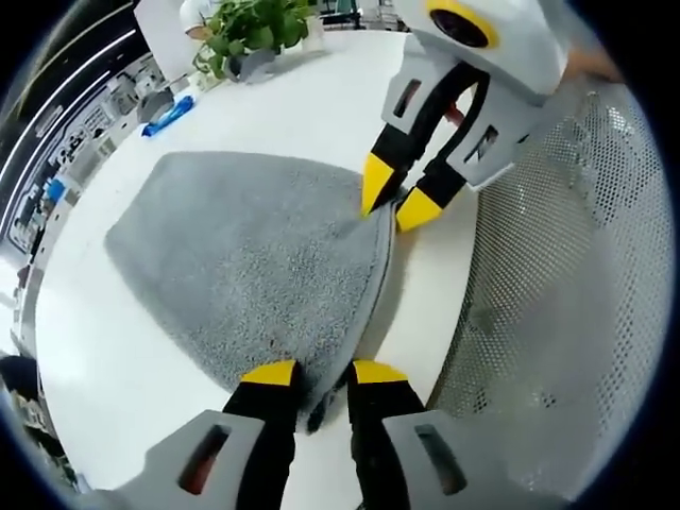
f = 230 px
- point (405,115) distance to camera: 11 centimeters
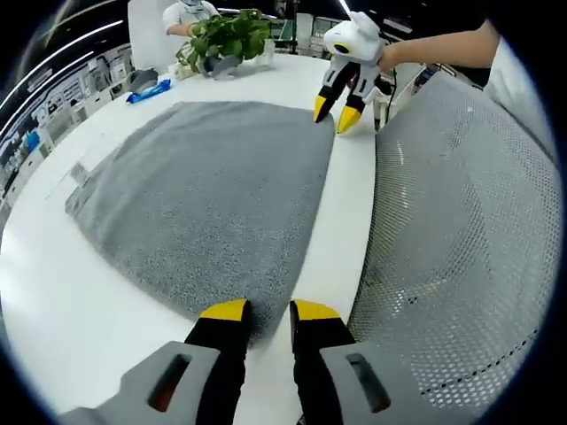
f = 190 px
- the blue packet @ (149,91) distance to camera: 42 centimeters
